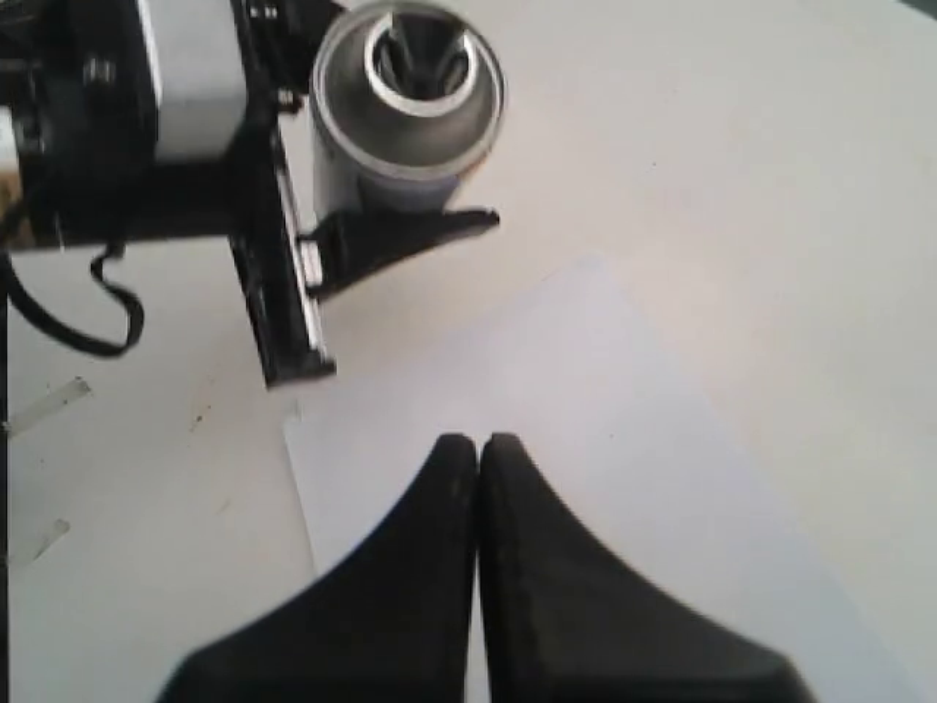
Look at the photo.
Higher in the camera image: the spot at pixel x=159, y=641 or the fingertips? the fingertips
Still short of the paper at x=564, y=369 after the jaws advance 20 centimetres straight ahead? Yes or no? yes
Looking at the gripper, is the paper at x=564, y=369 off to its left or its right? right
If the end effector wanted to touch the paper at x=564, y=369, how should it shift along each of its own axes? right by 5.9 centimetres, down by 10.0 centimetres and forward by 28.5 centimetres
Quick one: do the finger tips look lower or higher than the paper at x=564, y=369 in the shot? lower
